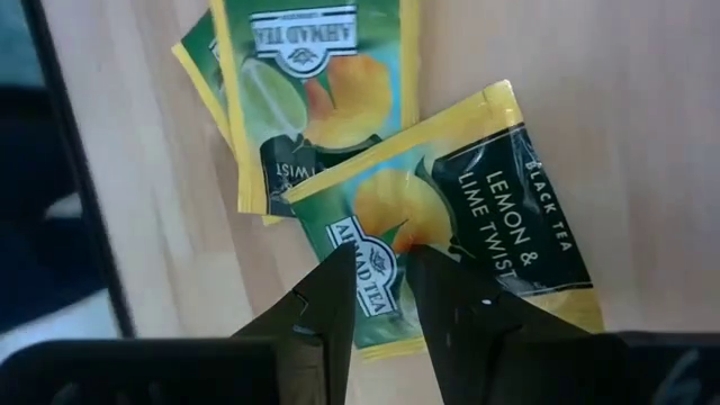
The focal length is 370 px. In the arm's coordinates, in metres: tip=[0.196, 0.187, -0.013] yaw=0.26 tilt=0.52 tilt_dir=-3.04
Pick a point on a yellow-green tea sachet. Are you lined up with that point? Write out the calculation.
Yellow-green tea sachet: at (318, 55)
Going straight down, the gripper lands at: (393, 265)
Gap right in the image ≈ -0.019 m
Gap up in the image ≈ 0.059 m
Image right, in the arm's axes = (cos(yaw), sin(yaw)) = (cos(0.26), sin(0.26)) = (0.966, 0.257)
Image up, in the arm's axes = (-sin(yaw), cos(yaw)) = (-0.257, 0.966)
Move = gap right * image right + gap up * image up = -0.019 * (0.966, 0.257) + 0.059 * (-0.257, 0.966) = (-0.034, 0.052) m
Goal = tip + move = (0.196, 0.187) + (-0.034, 0.052) = (0.162, 0.239) m
Length of the move = sqrt((-0.034)^2 + 0.052^2) = 0.062 m
Lined up (within 0.02 m)? 0.062 >= 0.02, so no
